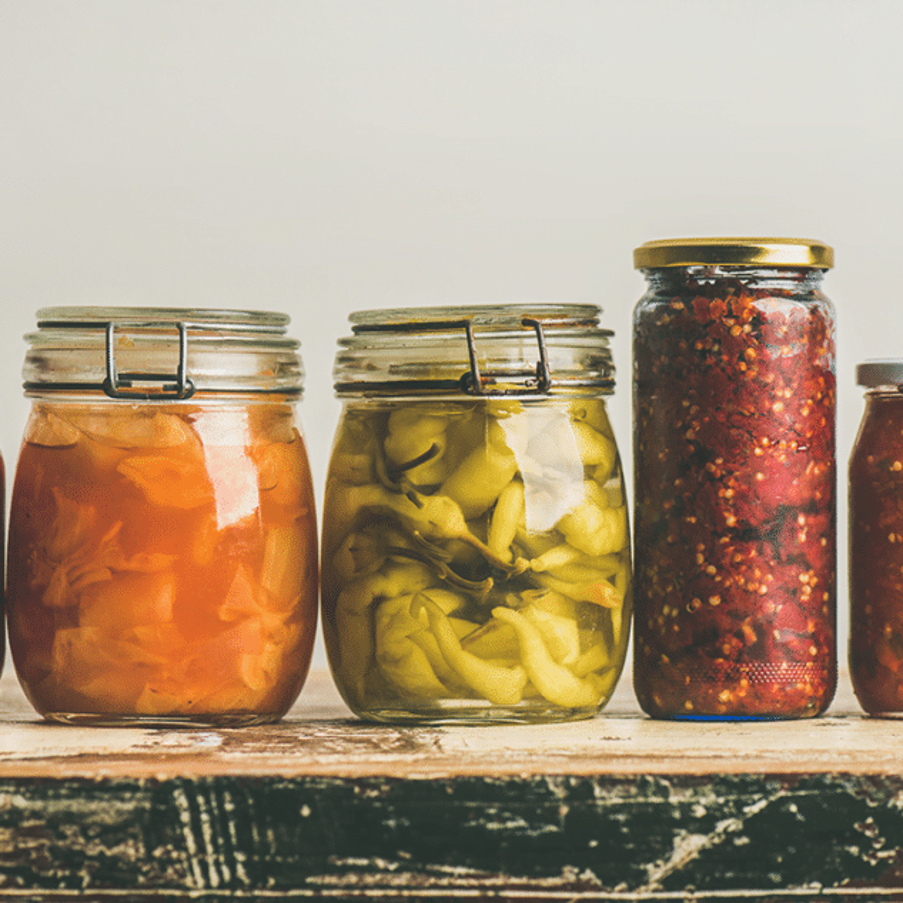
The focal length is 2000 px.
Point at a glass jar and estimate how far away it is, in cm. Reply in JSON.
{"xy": [735, 480], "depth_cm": 71.9}
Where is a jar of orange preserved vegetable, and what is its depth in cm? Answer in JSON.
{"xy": [163, 521], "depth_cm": 70.7}
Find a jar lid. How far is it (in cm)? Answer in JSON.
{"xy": [161, 351], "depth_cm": 72.7}
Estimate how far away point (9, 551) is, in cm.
73.9
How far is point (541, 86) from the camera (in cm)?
93.7
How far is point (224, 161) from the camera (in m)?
0.95
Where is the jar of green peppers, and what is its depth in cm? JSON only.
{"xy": [475, 518], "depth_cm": 71.2}
